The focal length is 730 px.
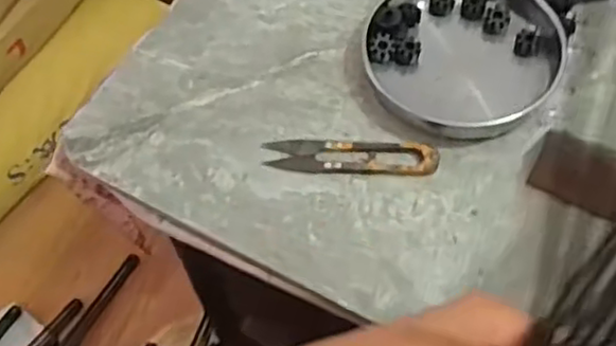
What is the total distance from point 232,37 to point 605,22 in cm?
29.3

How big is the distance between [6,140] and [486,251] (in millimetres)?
1093

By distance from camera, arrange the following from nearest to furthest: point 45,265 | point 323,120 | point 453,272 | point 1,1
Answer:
1. point 453,272
2. point 323,120
3. point 1,1
4. point 45,265

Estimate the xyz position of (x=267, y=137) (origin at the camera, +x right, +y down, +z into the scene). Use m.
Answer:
(-0.029, -0.026, 0.522)

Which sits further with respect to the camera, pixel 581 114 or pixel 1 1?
pixel 1 1

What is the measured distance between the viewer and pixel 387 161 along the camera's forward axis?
0.51 m

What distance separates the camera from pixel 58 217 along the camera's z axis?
1.42 meters

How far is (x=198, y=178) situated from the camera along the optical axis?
0.51m

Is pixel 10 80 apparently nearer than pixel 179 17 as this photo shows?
No

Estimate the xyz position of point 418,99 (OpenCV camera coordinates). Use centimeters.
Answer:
(8.3, -5.5, 54.8)

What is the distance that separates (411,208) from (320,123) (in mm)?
92

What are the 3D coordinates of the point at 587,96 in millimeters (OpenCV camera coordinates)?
(211, -58, 549)

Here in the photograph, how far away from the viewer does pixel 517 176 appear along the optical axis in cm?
49.9

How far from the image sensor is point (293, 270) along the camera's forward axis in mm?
476

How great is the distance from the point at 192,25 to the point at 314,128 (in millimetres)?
144

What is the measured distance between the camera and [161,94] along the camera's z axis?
1.819ft

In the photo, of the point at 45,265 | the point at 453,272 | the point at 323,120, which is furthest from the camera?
the point at 45,265

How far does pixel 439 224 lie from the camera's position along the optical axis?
0.49m

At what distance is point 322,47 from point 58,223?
1.00m

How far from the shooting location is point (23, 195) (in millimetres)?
1405

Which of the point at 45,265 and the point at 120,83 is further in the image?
the point at 45,265

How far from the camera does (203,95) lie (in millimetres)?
547

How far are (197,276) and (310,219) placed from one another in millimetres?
372
